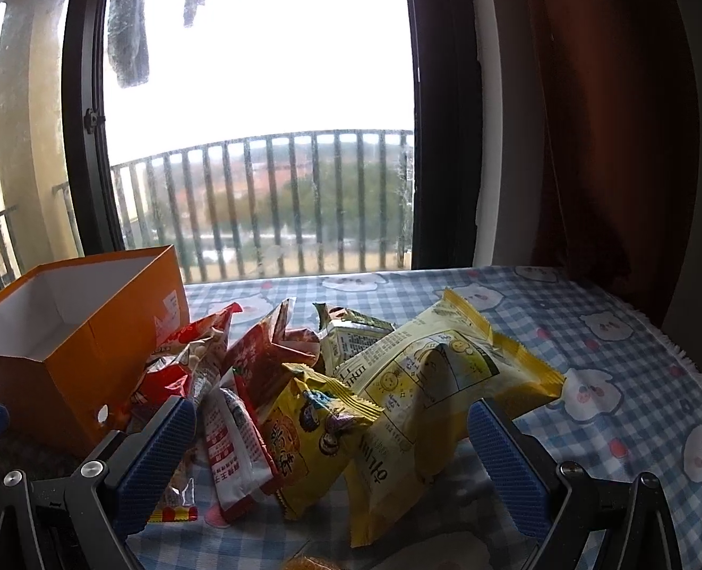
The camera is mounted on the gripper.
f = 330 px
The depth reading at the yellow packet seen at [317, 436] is 176mm.
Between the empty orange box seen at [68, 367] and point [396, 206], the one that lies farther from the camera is point [396, 206].
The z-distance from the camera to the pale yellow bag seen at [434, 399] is 175mm.
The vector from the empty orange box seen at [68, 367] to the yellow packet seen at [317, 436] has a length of 186mm.
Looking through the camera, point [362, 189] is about 681mm away.
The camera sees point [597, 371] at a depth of 291mm.
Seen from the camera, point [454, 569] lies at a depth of 134mm.
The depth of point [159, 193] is 627mm.
